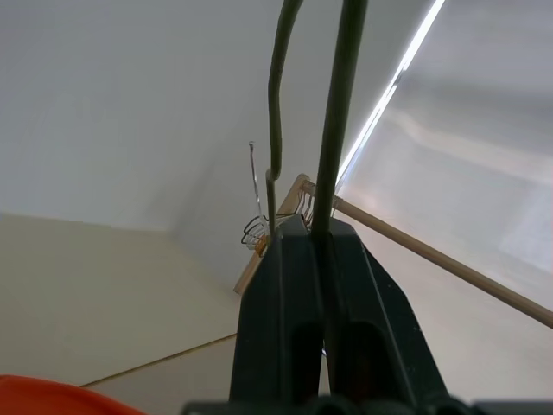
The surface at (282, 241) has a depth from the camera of 3in.
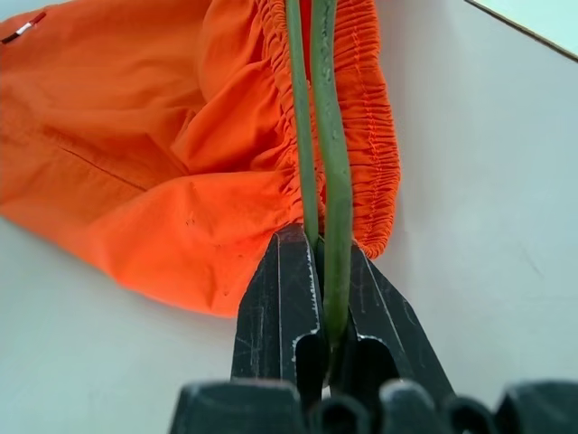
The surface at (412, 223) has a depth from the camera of 7in.
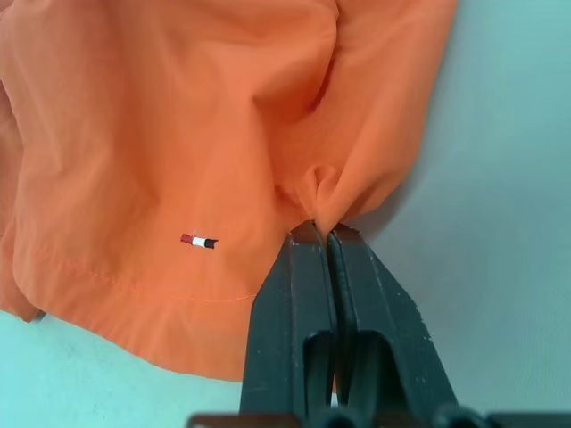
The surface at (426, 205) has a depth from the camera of 4in.
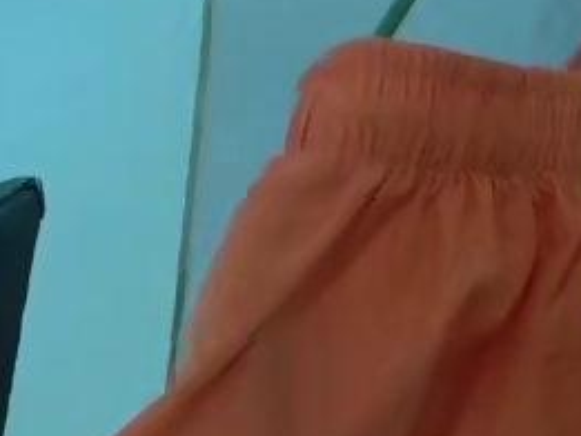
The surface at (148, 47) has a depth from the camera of 22in.
